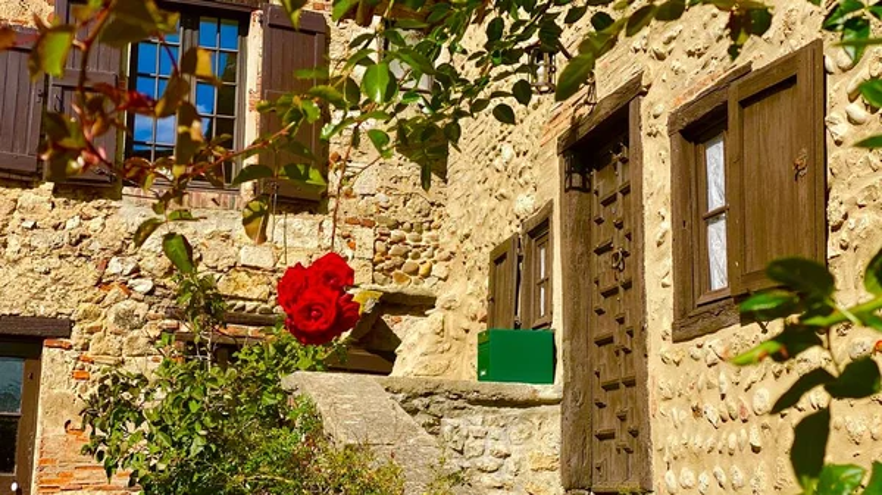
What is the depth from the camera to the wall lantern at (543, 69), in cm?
708.2
